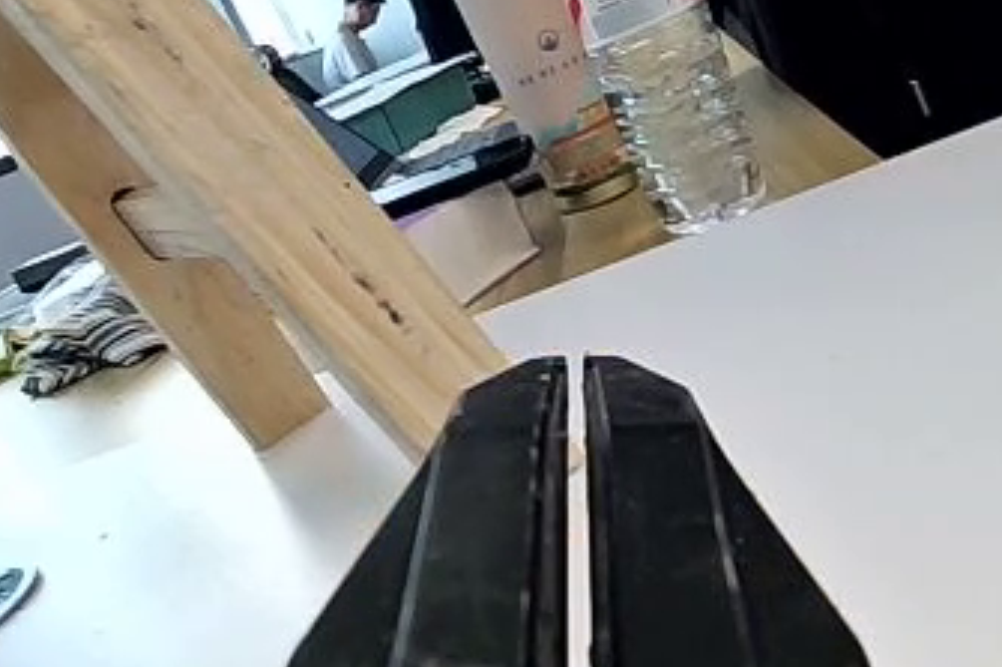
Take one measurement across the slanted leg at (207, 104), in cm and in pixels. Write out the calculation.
True size ≈ 4.0 cm
Edge pixels: (142, 163), (256, 61)
Size in the image = √((256 - 142)² + (163 - 61)²) = 153 px
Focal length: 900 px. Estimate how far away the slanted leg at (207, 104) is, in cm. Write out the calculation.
Depth = focal length × true size / size in the image = 900 × 4.0 / 153 = 23.5 cm
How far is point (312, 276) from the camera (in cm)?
22.8
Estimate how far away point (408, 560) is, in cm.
6.6
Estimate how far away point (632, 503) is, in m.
0.070
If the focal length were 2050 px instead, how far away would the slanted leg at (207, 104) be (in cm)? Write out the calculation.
Depth = focal length × true size / size in the image = 2050 × 4.0 / 153 = 53.6 cm
